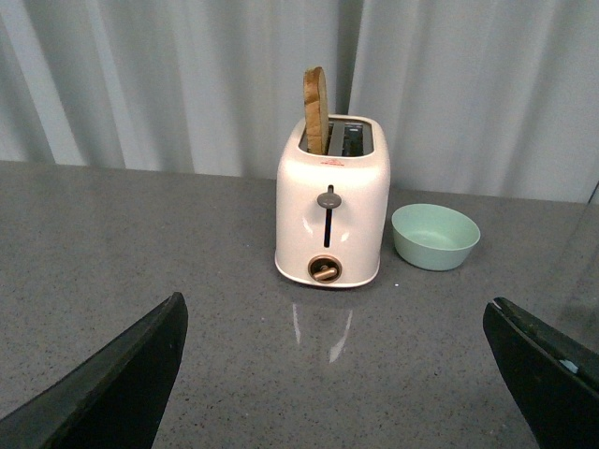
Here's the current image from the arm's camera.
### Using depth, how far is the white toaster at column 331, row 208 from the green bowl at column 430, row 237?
approx 26.0 centimetres

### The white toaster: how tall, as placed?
Its top is 16.5 centimetres up.

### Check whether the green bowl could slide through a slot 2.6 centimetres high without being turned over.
No

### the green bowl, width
The green bowl: about 11.3 centimetres.

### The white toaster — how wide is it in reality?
Looks like 12.0 centimetres.

